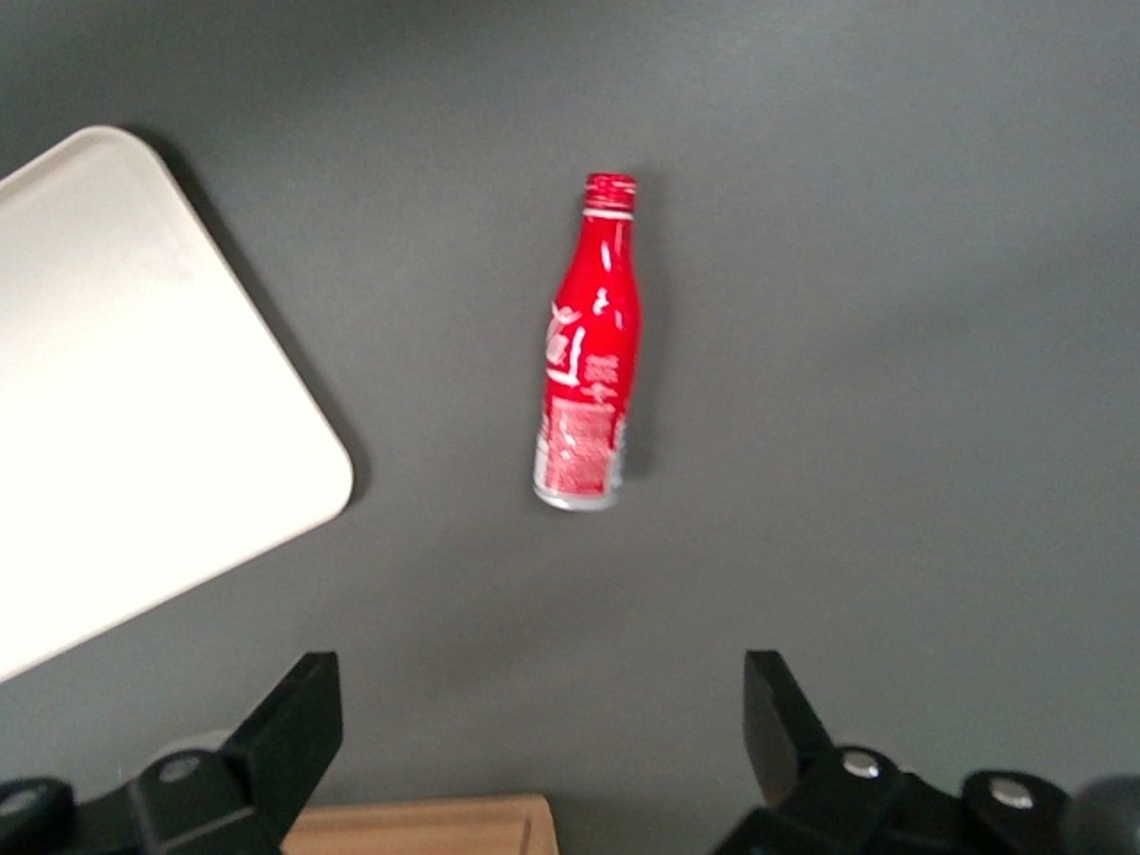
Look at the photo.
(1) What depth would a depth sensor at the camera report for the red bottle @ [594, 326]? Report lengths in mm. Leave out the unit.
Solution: 373
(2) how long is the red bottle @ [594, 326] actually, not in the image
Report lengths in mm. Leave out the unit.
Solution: 186
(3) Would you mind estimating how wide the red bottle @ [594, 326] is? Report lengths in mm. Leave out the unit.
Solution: 51
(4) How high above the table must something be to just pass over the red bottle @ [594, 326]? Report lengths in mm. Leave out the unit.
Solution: 48
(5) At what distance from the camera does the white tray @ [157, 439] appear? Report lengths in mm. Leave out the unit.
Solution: 450
